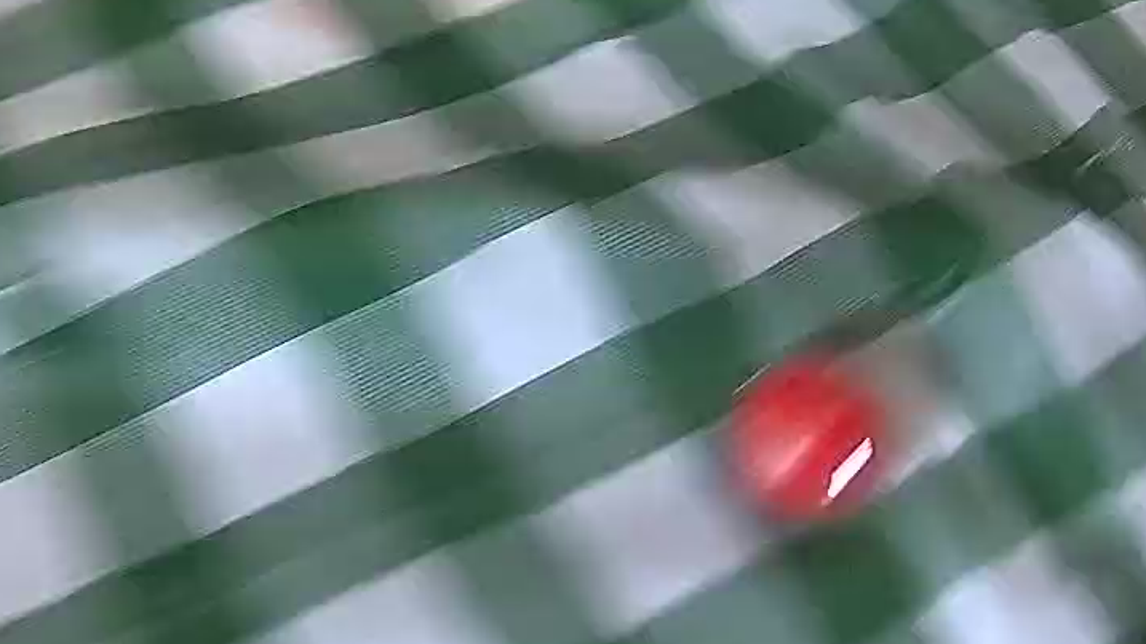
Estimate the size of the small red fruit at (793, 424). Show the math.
True span ~ 3.2 cm
Endpoints: (752, 383), (862, 493)
Span in the image = sqrt((862 - 752)**2 + (493 - 383)**2) = 156 px
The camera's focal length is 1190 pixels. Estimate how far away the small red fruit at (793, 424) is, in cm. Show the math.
Distance from the camera = focal length * true span / span in the image = 1190 * 3.2 / 156 = 24.4 cm
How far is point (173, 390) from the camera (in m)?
0.25
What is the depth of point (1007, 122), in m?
0.27
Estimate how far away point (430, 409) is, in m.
0.25
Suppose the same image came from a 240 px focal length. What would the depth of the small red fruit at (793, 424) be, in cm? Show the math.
Distance from the camera = focal length * true span / span in the image = 240 * 3.2 / 156 = 4.9 cm
